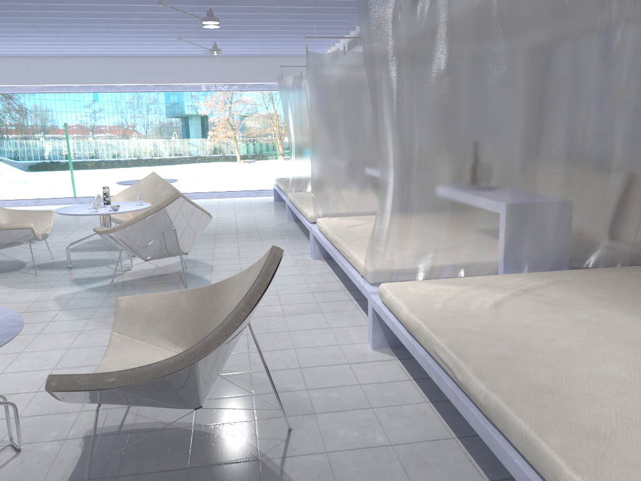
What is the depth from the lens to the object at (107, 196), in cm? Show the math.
Edge pixels: (105, 186), (107, 205)
Physical size across the view ≈ 17.6 cm
Size in pixels = √((107 - 105)² + (205 - 186)²) = 19 px
Focal length ≈ 560 px
Depth = focal length · physical size / size in pixels = 560 · 17.6 / 19 = 518.7 cm
